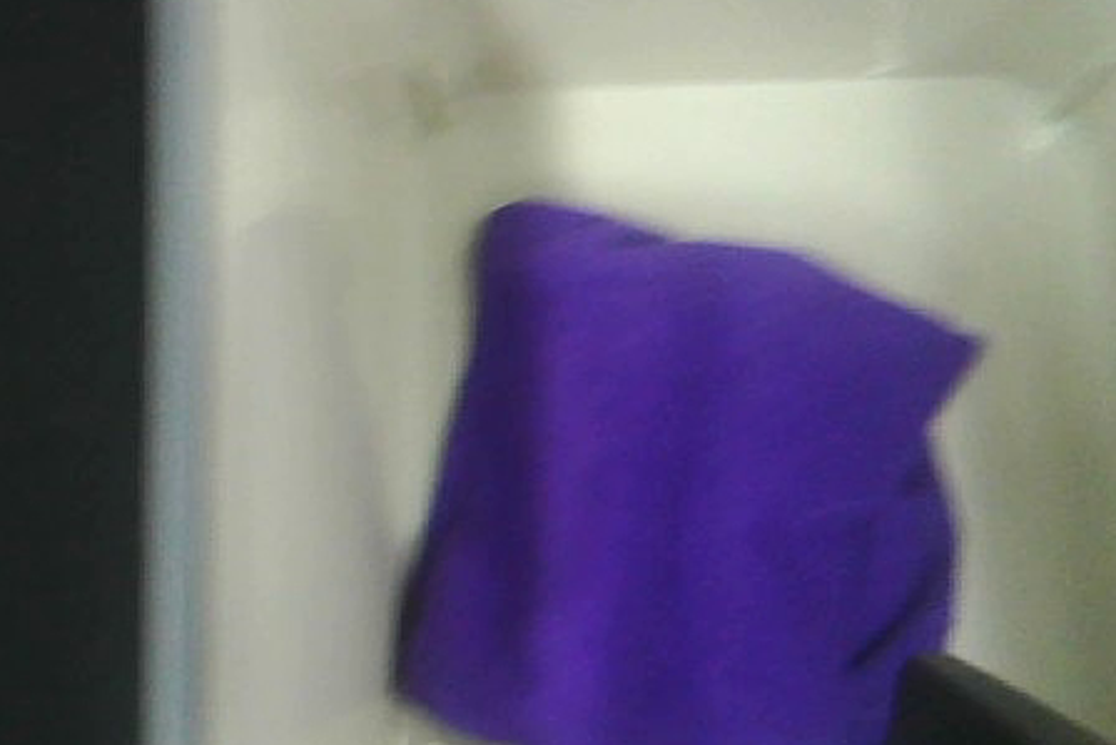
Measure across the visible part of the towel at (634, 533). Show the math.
Physical span ≈ 14.9 cm
Edge pixels: (435, 491), (952, 600)
Span in pixels = sqrt((952 - 435)^2 + (600 - 491)^2) = 528 px
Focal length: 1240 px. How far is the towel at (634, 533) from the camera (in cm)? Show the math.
Distance from the camera = focal length * physical span / span in pixels = 1240 * 14.9 / 528 = 35.0 cm
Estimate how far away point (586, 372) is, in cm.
35.9
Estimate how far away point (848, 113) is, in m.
0.393
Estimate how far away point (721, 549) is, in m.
0.347
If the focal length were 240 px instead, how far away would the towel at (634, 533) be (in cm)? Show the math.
Distance from the camera = focal length * physical span / span in pixels = 240 * 14.9 / 528 = 6.8 cm
